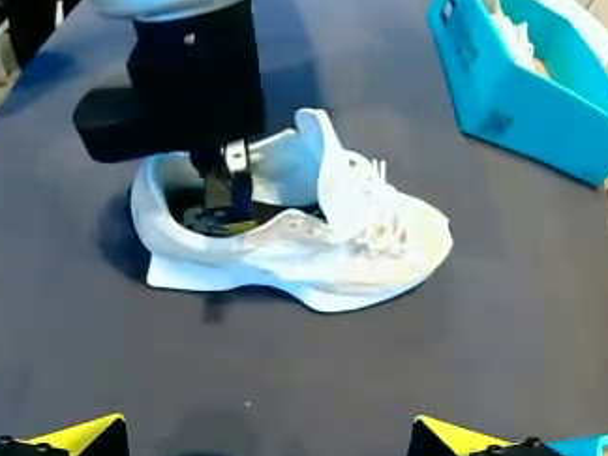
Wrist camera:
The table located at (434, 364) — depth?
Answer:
It's roughly 34.8 centimeters from the lens.
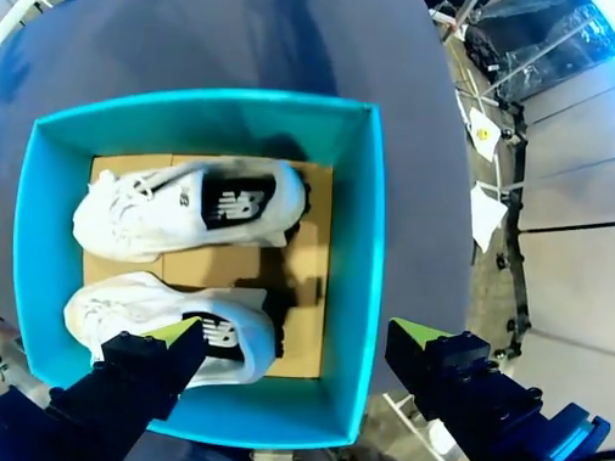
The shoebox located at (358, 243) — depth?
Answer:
It's roughly 21.7 centimeters from the lens.
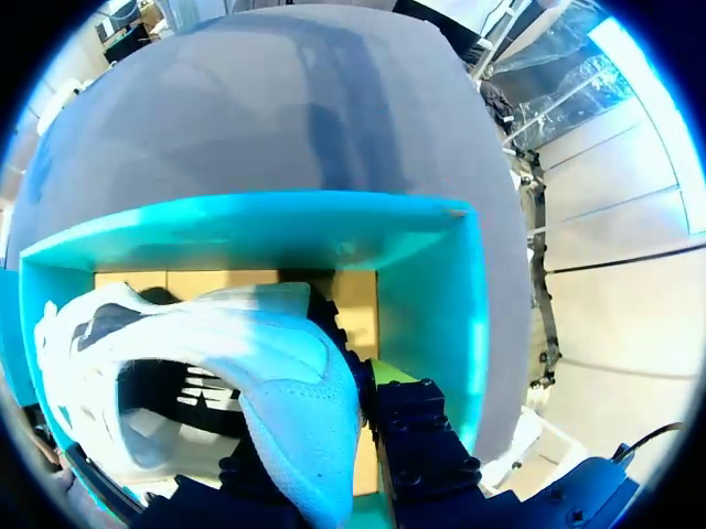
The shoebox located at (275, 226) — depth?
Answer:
It's roughly 8.9 centimeters from the lens.
